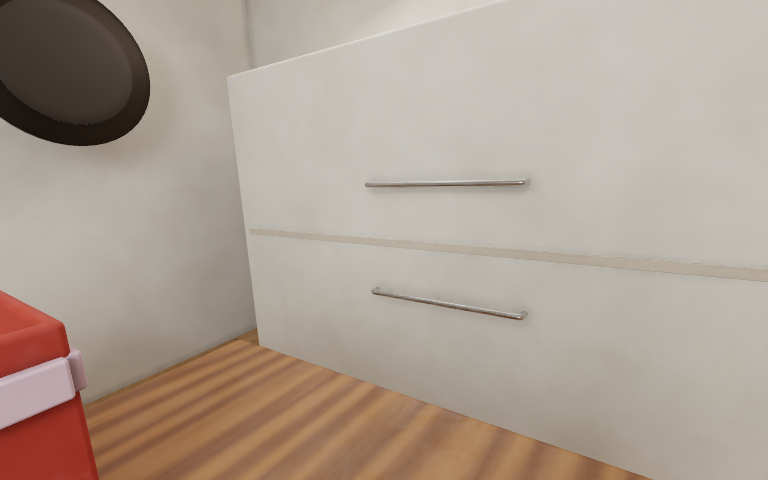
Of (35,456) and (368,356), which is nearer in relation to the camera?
(35,456)

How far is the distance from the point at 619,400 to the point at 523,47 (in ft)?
3.318

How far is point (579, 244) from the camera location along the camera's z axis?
1072 millimetres

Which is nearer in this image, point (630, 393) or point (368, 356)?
point (630, 393)

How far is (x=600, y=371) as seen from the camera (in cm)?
110.4

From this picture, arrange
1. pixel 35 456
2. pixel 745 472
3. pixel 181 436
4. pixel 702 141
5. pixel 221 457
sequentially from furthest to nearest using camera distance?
1. pixel 745 472
2. pixel 702 141
3. pixel 181 436
4. pixel 221 457
5. pixel 35 456

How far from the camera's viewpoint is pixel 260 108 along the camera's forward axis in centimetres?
168.6

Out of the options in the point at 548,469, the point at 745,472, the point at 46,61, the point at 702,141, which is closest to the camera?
the point at 548,469

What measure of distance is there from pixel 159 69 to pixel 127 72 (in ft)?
1.288

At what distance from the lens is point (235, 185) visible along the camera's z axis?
237.1 centimetres

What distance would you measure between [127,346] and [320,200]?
4.176 feet

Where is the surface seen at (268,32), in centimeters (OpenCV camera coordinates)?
(-67.6, -121.4, 228.0)

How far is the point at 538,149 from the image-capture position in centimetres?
108.5

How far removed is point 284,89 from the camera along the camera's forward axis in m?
1.585

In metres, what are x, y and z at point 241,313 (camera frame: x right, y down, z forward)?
(-0.902, 0.465, 2.468)

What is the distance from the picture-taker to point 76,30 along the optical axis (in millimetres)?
1469

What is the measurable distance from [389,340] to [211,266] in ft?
4.256

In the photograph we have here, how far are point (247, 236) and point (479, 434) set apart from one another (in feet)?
5.517

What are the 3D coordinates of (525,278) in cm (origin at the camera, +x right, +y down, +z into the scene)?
(42.6, 11.6, 117.4)

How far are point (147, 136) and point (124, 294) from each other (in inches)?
31.05

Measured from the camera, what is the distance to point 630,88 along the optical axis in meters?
0.942

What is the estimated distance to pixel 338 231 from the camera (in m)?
1.566

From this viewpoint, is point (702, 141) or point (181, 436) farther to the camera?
point (702, 141)
